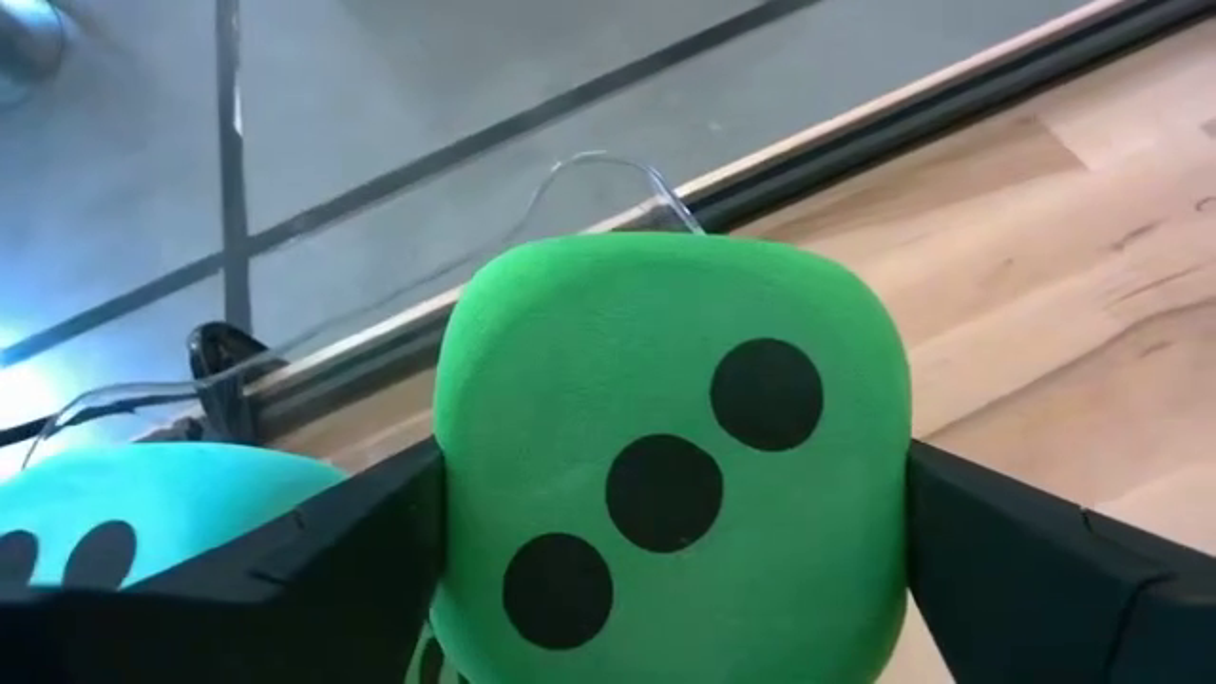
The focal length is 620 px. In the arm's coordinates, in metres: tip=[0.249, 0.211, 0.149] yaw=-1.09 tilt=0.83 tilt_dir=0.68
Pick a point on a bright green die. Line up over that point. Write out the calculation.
Bright green die: pixel (669, 456)
Where the gripper would land: (670, 454)
Error right in the image: about 0.003 m
Error up in the image: about -0.006 m
Image right, in the arm's axes = (cos(yaw), sin(yaw)) = (cos(-1.09), sin(-1.09)) = (0.462, -0.887)
Image up, in the arm's axes = (-sin(yaw), cos(yaw)) = (0.887, 0.462)
Move = error right * image right + error up * image up = 0.003 * (0.462, -0.887) + (-0.006) * (0.887, 0.462) = (-0.004, -0.005) m
New position = tip + move = (0.249, 0.211) + (-0.004, -0.005) = (0.245, 0.206) m
Distance to move = sqrt((-0.004)^2 + (-0.005)^2) = 0.006 m
Lined up before moving (within 0.02 m)? 0.006 < 0.02, so yes
